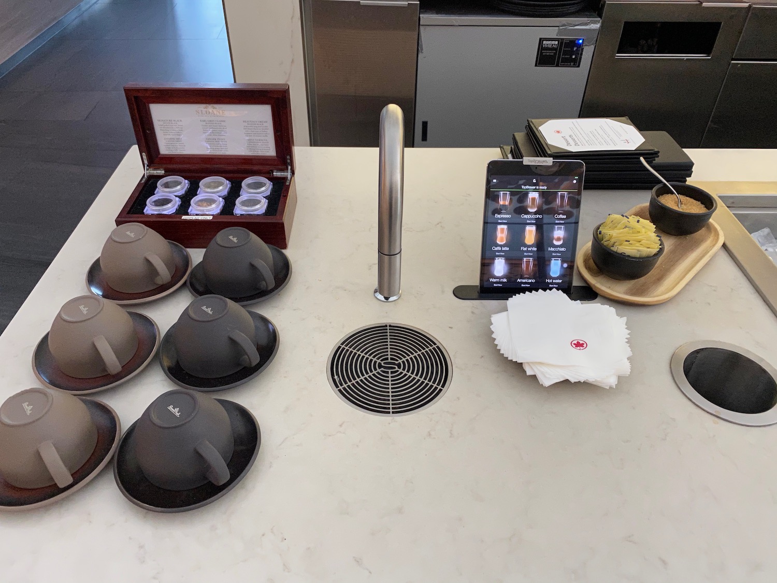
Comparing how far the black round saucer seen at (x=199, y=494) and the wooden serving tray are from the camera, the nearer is the black round saucer.
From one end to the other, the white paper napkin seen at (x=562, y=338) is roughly 17 centimeters.
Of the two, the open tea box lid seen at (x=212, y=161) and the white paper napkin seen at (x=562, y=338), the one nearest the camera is the white paper napkin.
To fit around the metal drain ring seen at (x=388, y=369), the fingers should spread 15 centimeters.
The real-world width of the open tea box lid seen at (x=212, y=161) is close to 25 centimeters.
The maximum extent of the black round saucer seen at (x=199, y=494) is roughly 16 centimeters.
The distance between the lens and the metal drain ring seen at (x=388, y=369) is 101 centimeters.
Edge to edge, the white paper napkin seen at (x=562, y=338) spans 10 centimeters.
